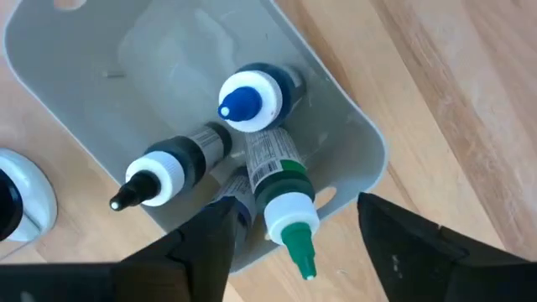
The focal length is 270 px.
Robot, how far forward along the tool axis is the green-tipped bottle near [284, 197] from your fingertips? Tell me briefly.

Approx. 1.3 cm.

